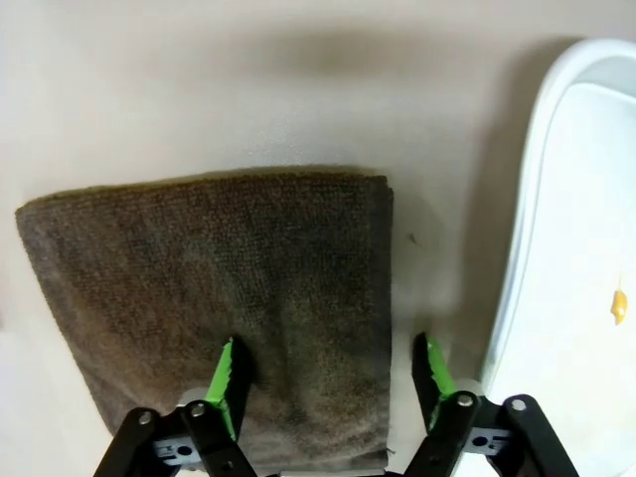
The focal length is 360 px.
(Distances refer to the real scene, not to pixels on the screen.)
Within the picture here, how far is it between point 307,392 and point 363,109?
0.384ft

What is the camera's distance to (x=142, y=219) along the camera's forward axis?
0.128 meters

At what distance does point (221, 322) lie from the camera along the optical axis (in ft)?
0.466

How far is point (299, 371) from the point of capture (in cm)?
14.7

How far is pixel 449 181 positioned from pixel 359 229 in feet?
0.124

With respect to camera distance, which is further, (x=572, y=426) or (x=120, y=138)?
(x=572, y=426)

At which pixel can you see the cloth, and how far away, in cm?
[198, 278], 13.5 cm

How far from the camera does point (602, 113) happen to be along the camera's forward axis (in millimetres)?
108

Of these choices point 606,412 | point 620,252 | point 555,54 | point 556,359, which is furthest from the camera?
point 606,412

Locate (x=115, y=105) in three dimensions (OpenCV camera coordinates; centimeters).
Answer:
(-7.8, -5.4, 11.8)

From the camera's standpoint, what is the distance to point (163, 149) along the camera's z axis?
12.4cm

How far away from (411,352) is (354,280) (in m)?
0.048

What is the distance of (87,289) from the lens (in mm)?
141

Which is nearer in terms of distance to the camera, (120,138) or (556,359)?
(120,138)

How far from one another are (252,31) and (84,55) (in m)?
0.071

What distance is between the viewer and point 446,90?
11.4 cm

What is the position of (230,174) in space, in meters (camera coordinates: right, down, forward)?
(-0.032, -0.025, 0.127)

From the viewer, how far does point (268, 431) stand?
0.159 m
